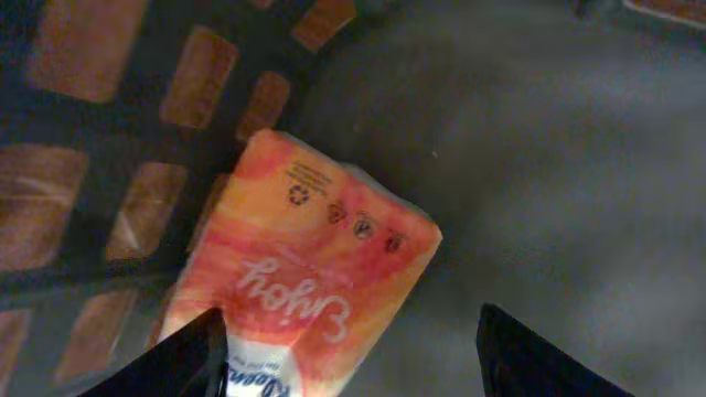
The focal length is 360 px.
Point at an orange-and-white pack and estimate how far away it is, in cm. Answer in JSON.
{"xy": [309, 254], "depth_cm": 8.7}
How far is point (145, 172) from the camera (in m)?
0.082
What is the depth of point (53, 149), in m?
0.068
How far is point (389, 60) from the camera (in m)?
0.113
